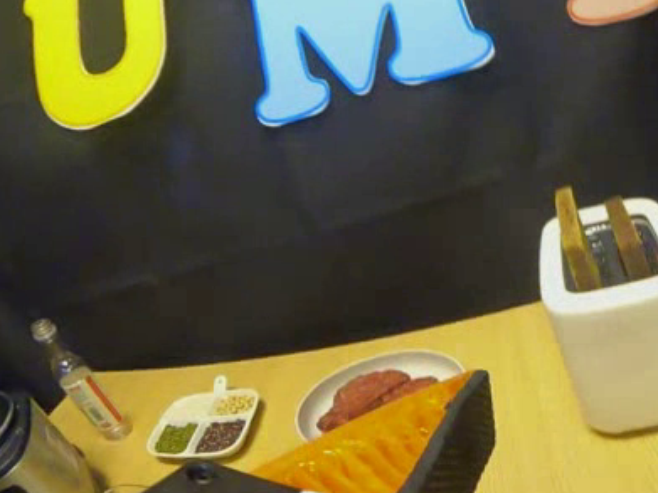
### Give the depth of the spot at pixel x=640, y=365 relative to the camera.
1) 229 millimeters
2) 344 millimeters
2

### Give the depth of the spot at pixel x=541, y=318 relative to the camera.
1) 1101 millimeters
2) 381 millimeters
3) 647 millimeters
3

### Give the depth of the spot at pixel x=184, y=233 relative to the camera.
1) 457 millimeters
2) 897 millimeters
2

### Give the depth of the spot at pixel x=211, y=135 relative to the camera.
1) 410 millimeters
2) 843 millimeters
2

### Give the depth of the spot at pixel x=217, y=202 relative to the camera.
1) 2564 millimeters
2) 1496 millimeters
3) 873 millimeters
3

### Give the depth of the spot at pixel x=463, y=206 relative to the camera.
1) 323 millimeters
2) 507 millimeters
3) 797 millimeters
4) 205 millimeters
3

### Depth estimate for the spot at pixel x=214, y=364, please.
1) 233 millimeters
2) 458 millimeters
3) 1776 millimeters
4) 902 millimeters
4

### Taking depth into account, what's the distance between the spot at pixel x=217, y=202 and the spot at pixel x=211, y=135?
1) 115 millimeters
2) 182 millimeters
1

